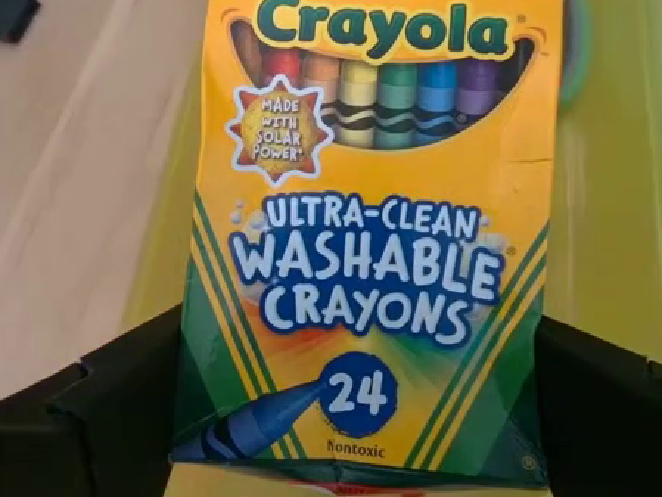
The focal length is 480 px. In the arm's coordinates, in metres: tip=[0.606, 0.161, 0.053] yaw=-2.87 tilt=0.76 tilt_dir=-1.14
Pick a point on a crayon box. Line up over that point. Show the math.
Crayon box: at (372, 221)
Going straight down, the gripper lands at: (354, 317)
Offset right in the picture ≈ 0.005 m
Offset up in the picture ≈ 0.013 m
Picture right, in the arm's axes = (cos(yaw), sin(yaw)) = (cos(-2.87), sin(-2.87)) = (-0.963, -0.268)
Picture up, in the arm's axes = (-sin(yaw), cos(yaw)) = (0.268, -0.963)
Move = offset right × picture right + offset up × picture up = 0.005 × (-0.963, -0.268) + 0.013 × (0.268, -0.963) = (-0.001, -0.014) m
New position = tip + move = (0.606, 0.161) + (-0.001, -0.014) = (0.605, 0.147) m
Length of the move = √((-0.001)² + (-0.014)²) = 0.014 m
Lined up already (within 0.02 m)? 0.014 < 0.02, so yes
